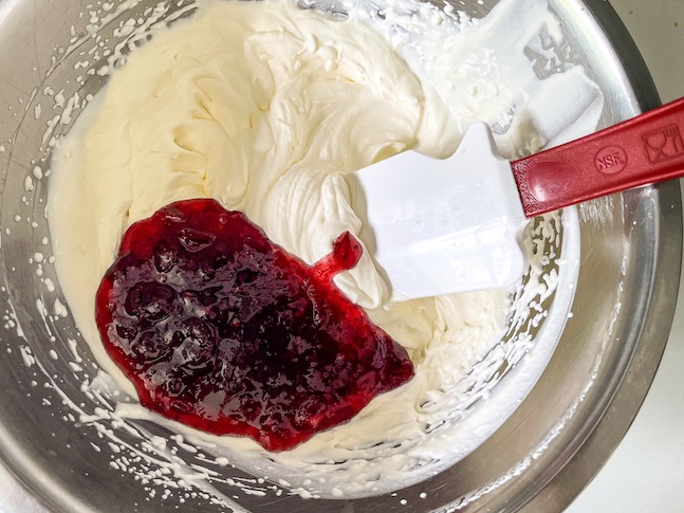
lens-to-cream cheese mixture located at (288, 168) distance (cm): 39.7
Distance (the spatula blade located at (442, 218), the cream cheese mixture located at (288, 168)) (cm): 8.2
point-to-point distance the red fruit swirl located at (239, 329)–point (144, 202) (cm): 7.6
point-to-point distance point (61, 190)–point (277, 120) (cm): 10.5
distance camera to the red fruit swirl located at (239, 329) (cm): 36.7
